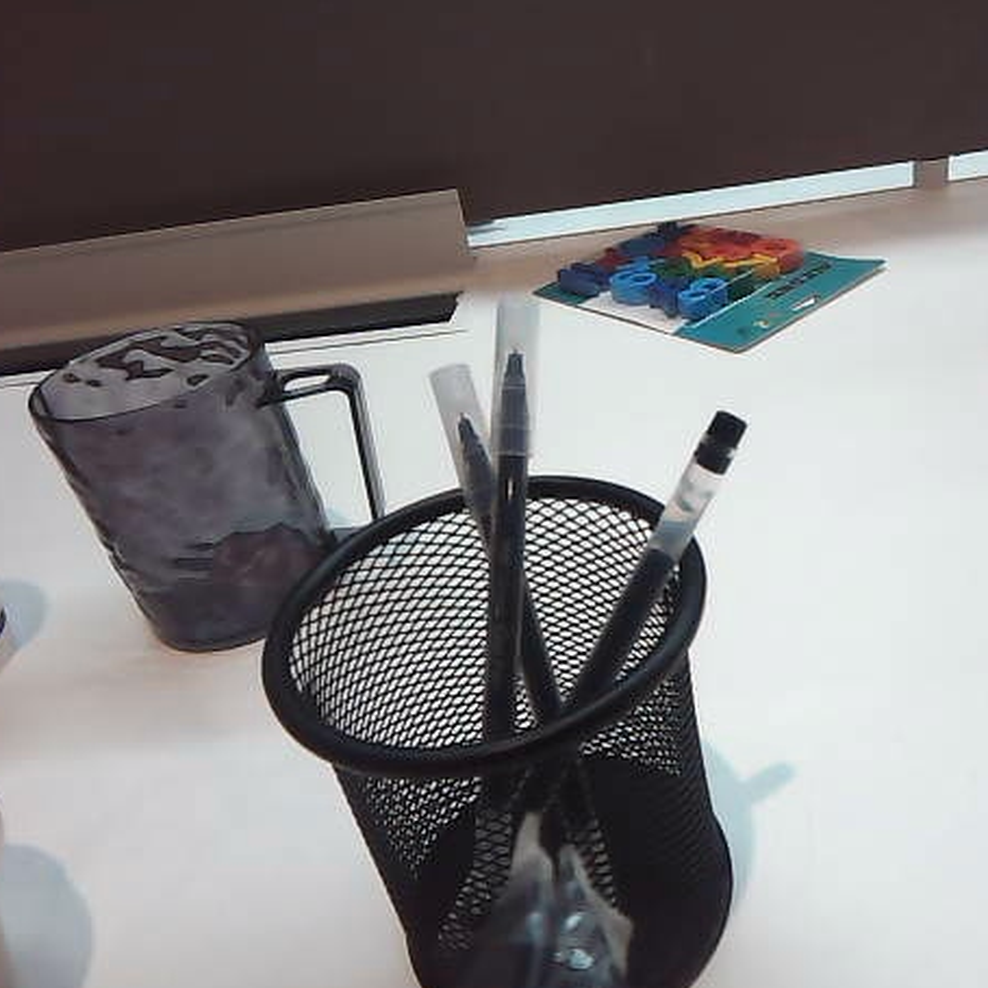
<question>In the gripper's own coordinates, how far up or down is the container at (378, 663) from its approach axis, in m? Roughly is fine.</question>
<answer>down 0.07</answer>
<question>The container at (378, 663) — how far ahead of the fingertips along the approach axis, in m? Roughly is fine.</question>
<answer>0.12</answer>
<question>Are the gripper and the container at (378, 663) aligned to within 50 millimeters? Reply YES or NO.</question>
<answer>NO</answer>
